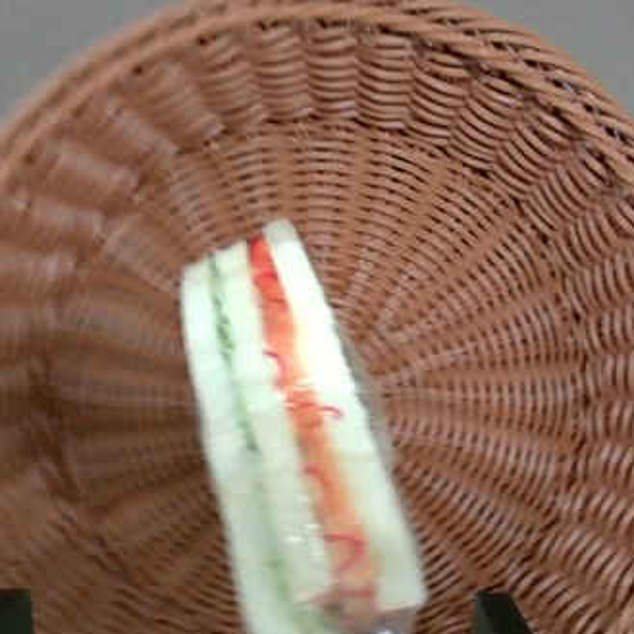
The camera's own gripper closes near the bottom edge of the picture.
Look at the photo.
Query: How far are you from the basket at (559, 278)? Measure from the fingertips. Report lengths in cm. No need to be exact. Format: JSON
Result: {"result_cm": 20}
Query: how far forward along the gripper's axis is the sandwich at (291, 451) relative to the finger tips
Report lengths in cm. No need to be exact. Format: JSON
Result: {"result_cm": 5}
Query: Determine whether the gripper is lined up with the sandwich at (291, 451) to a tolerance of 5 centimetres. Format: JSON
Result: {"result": true}
